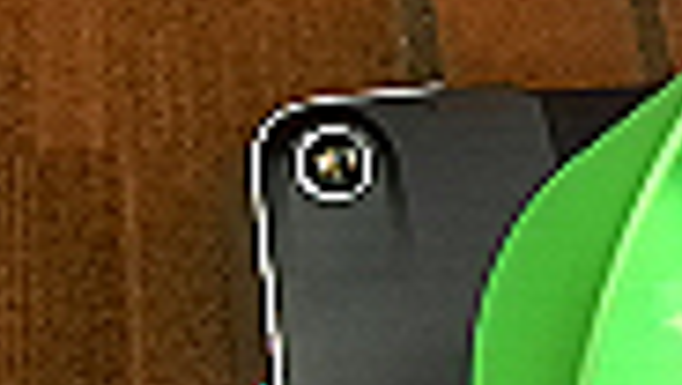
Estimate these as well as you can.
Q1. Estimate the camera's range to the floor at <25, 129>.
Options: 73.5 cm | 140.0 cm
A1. 73.5 cm

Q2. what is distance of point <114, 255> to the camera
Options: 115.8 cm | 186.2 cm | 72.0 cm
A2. 72.0 cm

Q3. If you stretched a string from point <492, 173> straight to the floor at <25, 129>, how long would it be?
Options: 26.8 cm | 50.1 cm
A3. 50.1 cm

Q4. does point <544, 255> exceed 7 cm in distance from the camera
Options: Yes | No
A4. Yes

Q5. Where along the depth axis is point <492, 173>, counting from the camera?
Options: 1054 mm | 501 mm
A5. 501 mm

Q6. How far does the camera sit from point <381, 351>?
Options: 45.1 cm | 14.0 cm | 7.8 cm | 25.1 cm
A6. 45.1 cm

